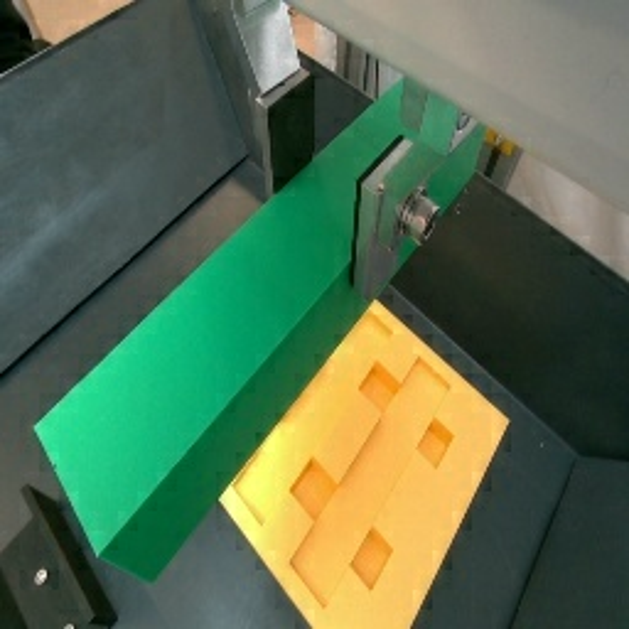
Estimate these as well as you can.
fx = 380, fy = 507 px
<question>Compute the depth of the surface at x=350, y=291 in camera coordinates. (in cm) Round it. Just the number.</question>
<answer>14</answer>
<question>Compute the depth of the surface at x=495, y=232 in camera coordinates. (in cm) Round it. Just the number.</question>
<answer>36</answer>
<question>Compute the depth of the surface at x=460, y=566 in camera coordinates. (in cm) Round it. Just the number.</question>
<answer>37</answer>
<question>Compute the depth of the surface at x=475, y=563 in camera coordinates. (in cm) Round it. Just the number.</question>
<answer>37</answer>
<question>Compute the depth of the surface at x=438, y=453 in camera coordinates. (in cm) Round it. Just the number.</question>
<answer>39</answer>
